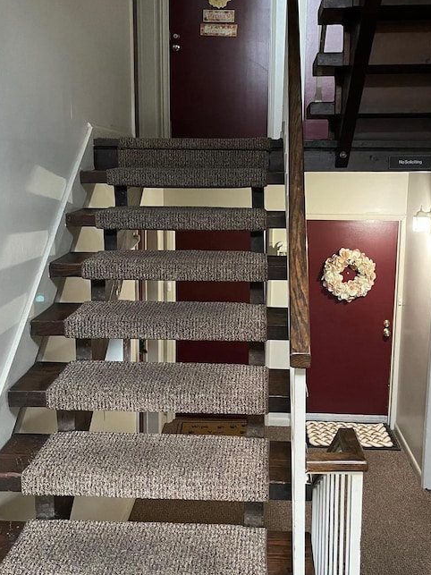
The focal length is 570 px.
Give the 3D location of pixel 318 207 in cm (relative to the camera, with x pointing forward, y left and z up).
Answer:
(470, -87, 68)

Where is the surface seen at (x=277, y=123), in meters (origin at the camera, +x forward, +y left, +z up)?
(4.17, -0.47, 1.22)

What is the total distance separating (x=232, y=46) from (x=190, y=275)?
8.69 ft

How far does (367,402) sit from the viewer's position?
503cm

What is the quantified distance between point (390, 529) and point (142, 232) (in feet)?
8.13

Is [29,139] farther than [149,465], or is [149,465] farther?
[29,139]

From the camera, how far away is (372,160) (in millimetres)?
2589

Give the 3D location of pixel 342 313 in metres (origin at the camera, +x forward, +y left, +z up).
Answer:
(4.89, -1.10, -0.22)

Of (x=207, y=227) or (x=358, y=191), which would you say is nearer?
(x=207, y=227)

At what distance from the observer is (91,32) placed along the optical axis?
2.57 meters

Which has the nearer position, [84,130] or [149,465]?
[149,465]

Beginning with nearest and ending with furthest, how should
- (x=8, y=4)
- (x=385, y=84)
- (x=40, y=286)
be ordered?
(x=8, y=4)
(x=40, y=286)
(x=385, y=84)

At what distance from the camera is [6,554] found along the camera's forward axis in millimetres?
1451

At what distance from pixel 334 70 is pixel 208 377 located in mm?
1387

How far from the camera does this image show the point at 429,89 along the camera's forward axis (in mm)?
2326

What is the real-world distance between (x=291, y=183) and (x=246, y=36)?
9.40 feet

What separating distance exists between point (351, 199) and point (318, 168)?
217 cm

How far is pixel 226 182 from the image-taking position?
2.43 meters

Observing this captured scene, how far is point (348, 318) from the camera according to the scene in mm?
4891

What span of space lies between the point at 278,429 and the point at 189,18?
11.2 ft

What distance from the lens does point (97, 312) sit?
1957 mm

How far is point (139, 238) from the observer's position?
3.50 m

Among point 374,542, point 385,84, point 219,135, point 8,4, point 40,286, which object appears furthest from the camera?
point 219,135
